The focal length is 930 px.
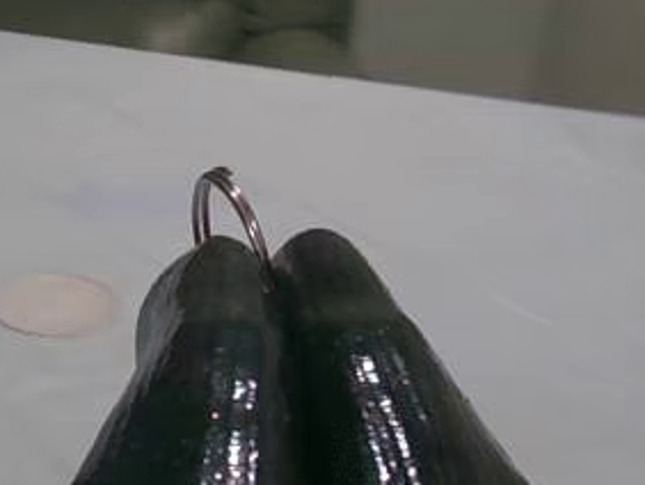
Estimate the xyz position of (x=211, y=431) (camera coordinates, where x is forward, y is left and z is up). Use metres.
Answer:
(0.063, 0.008, -0.013)

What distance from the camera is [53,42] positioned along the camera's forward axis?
830 mm

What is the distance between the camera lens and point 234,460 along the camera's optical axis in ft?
0.204

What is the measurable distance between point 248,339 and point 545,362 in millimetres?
323

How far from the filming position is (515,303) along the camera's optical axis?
1.377ft

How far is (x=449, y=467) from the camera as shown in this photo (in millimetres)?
66

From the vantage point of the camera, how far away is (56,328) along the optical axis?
1.077 ft

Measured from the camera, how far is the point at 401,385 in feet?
0.231

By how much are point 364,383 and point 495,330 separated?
1.085 ft

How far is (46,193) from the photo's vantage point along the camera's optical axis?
0.429m

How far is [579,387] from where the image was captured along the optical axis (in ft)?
1.208

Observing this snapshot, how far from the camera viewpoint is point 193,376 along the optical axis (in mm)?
67

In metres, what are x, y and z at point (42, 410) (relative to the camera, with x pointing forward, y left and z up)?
(0.286, 0.089, -0.053)

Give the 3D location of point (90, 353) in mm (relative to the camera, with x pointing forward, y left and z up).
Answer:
(319, 82, -39)
